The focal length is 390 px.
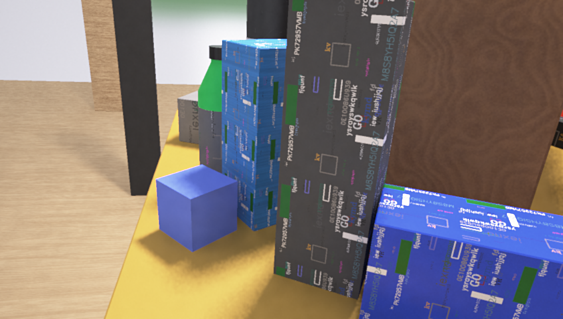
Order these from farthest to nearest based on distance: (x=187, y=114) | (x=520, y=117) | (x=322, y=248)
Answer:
(x=187, y=114) > (x=520, y=117) > (x=322, y=248)

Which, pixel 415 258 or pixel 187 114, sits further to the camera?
pixel 187 114

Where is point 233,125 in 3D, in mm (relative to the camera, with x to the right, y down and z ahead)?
(-47, -33, 378)

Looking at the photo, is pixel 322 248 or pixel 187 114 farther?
pixel 187 114

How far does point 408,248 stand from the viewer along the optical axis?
249 mm

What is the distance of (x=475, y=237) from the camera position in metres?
0.241

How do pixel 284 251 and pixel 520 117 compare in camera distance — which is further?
pixel 520 117

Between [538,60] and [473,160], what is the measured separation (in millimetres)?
118

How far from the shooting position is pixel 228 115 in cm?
38.3

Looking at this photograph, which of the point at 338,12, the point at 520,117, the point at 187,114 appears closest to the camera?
the point at 338,12

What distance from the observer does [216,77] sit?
1.369 feet

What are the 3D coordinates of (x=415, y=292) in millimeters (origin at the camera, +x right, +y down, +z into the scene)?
(89, 88, 258)

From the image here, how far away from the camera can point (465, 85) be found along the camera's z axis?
41.6 cm

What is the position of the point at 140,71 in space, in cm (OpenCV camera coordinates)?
(-67.4, -42.0, 186.5)

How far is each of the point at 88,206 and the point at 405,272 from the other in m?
2.023

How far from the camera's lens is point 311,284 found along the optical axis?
313mm

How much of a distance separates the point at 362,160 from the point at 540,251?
116mm

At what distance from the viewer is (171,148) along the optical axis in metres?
0.581

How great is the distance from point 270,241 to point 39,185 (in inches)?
87.77

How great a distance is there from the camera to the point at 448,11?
15.84 inches

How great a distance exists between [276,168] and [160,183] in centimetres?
10.7

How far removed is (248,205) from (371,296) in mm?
154

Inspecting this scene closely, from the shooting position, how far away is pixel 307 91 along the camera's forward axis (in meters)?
0.261
